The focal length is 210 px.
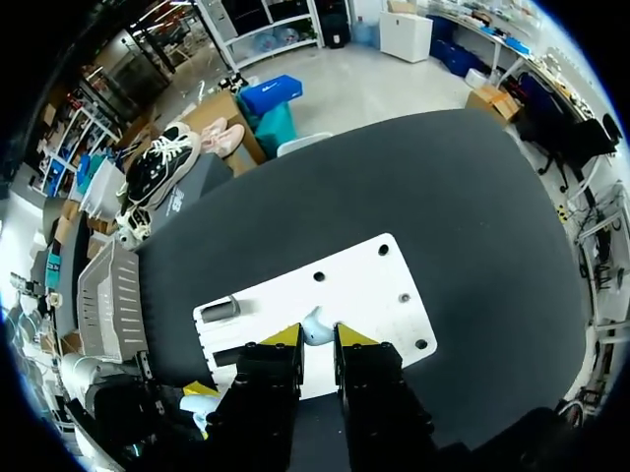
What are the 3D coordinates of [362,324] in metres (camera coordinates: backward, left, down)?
(-0.219, -0.049, 0.088)

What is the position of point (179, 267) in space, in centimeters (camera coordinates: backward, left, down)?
(-29.5, 23.7, 3.6)

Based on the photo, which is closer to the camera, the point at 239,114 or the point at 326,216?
the point at 326,216

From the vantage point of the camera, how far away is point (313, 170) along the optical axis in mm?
293

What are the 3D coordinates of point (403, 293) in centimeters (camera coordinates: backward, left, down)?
(-21.2, -9.2, 5.2)

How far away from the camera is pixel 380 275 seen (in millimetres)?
230

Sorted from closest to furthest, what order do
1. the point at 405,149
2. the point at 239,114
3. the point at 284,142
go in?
the point at 405,149
the point at 239,114
the point at 284,142

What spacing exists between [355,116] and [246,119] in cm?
76.9

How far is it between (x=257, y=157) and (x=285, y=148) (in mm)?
168

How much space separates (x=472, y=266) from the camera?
8.53 inches

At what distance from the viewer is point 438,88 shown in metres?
1.271

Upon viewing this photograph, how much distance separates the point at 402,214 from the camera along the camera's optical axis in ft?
0.827

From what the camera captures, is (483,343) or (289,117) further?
(289,117)

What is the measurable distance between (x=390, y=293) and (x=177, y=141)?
2.250ft

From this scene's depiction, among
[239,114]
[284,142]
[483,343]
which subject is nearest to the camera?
[483,343]

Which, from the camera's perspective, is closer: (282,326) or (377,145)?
(282,326)

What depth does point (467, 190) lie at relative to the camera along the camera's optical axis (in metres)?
0.244

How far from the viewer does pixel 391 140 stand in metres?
0.287

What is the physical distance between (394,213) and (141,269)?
0.485 meters

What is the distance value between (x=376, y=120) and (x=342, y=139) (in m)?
1.235

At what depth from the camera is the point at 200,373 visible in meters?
0.240

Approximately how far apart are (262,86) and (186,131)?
0.730 metres

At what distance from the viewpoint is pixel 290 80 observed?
936 millimetres
